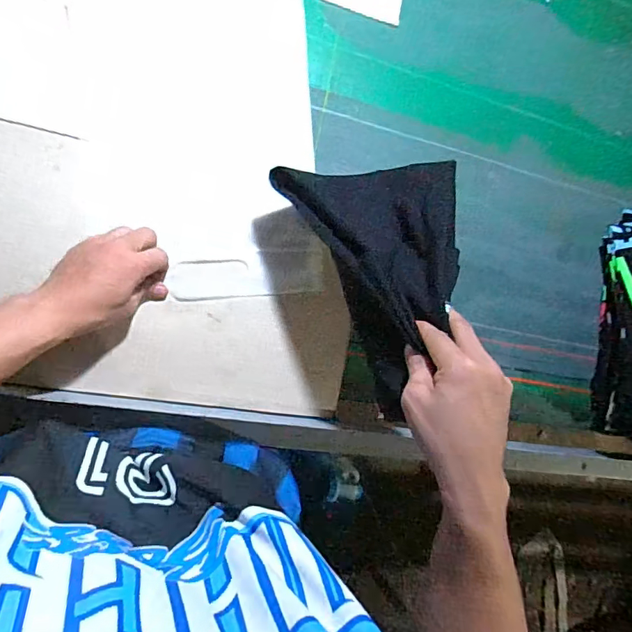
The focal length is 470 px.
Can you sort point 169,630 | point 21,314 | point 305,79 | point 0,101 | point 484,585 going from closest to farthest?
point 169,630
point 484,585
point 21,314
point 0,101
point 305,79

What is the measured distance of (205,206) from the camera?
527 mm

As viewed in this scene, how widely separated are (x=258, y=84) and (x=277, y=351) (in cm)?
30.7

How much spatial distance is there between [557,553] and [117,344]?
6.012 feet

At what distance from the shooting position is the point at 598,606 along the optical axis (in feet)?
5.361

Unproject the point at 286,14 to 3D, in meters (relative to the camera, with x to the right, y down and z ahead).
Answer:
(-0.034, -0.351, 0.544)

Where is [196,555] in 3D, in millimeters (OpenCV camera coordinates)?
(-85, 171, 333)

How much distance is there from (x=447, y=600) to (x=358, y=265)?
293 mm

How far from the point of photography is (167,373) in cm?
50.6

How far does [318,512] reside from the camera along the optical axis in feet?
1.520

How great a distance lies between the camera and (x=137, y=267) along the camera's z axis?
1.423 feet

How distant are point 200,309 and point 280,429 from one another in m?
0.158

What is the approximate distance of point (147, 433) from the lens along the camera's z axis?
0.475 m

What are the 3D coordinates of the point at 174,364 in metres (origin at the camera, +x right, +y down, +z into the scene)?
(-0.154, 0.053, 0.509)

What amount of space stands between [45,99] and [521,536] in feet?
6.391

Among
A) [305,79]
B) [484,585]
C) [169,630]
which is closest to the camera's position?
[169,630]

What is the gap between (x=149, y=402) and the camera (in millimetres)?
499

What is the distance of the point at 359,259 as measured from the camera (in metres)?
0.451

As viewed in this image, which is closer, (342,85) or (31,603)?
(31,603)

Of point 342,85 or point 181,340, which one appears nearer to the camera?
point 181,340

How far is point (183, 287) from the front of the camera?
1.696 feet

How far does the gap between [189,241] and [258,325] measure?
121mm

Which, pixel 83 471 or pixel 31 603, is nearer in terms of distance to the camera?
pixel 31 603
